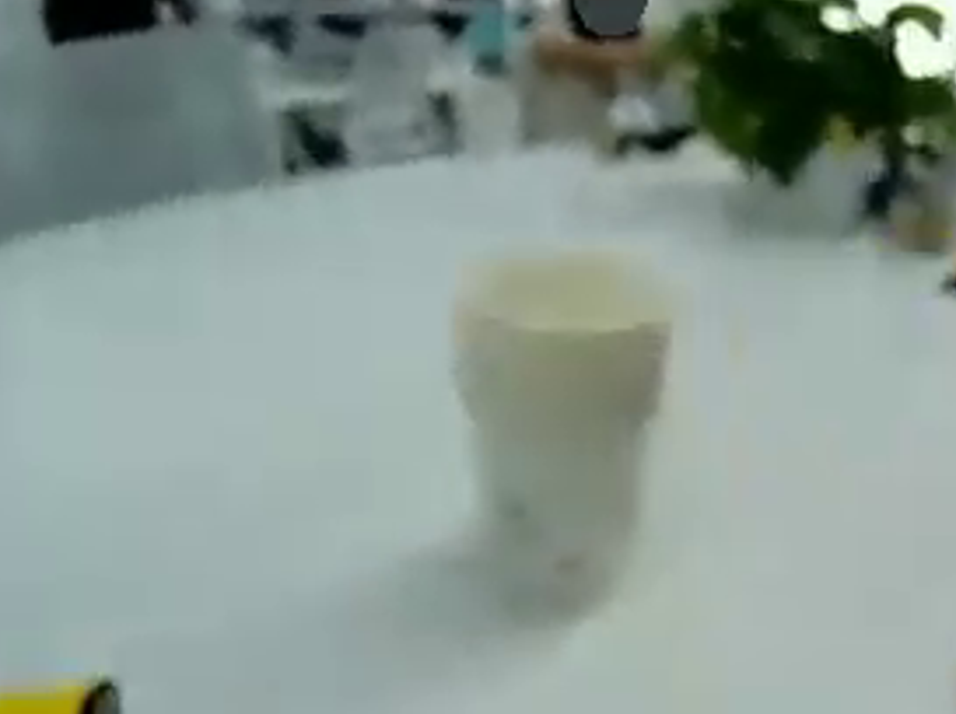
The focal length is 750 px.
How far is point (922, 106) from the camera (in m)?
0.69
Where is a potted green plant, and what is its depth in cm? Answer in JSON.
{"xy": [835, 89], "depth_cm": 68.9}
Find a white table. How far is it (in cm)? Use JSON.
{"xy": [201, 421], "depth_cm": 39.3}
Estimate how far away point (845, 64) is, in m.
0.67
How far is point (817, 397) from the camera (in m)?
0.42
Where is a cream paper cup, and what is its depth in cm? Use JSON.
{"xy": [555, 404], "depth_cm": 22.4}
